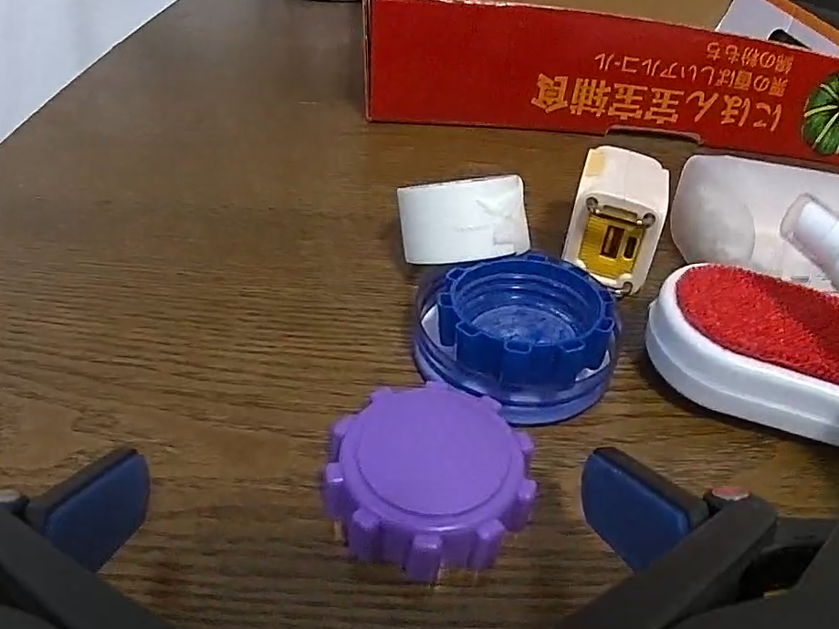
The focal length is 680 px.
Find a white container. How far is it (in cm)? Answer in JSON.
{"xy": [728, 206], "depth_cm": 22.5}
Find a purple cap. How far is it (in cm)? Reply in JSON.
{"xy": [424, 486], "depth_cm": 15.4}
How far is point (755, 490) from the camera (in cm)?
16.9
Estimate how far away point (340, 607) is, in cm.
14.6
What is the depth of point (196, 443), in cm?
18.4
